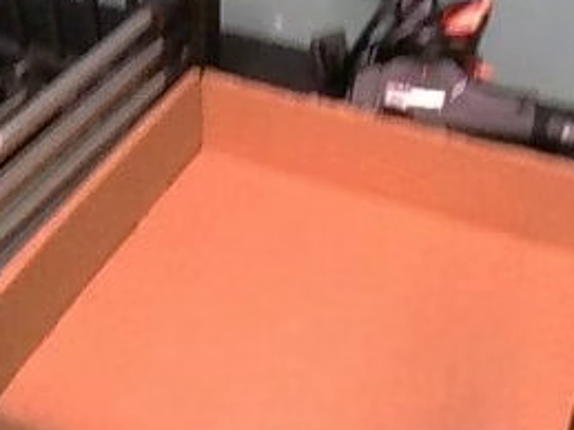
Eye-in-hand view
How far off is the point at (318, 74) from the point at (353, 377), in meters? I'd say 0.207 m.
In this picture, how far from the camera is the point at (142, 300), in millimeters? It's about 339 mm away.
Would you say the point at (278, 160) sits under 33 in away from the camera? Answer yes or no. yes
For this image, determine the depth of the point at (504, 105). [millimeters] I'd say 415 mm.
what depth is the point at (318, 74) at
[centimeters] Looks like 47.3 cm.
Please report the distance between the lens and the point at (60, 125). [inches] That's 12.7 in.
